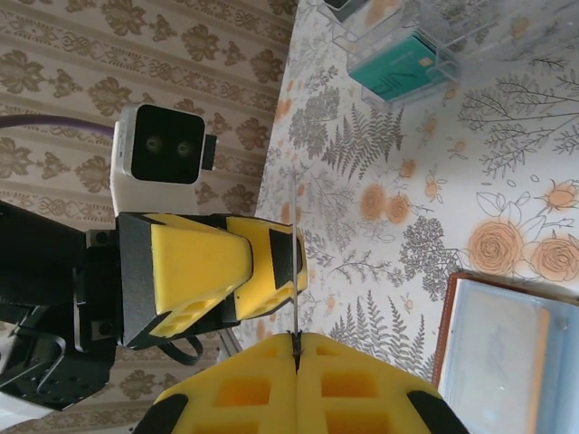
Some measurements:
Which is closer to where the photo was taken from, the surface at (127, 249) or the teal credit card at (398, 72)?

the surface at (127, 249)

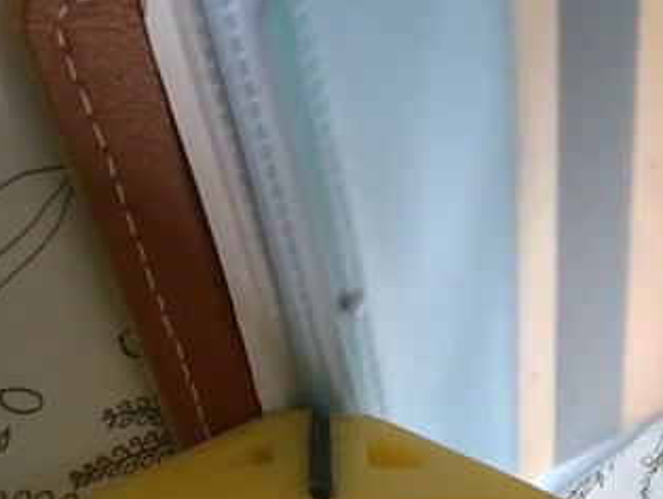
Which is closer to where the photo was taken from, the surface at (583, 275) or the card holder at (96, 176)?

the card holder at (96, 176)

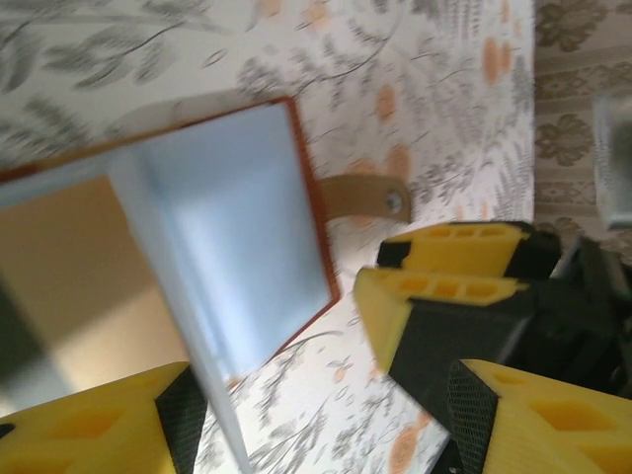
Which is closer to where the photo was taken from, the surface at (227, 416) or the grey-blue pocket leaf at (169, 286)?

the grey-blue pocket leaf at (169, 286)

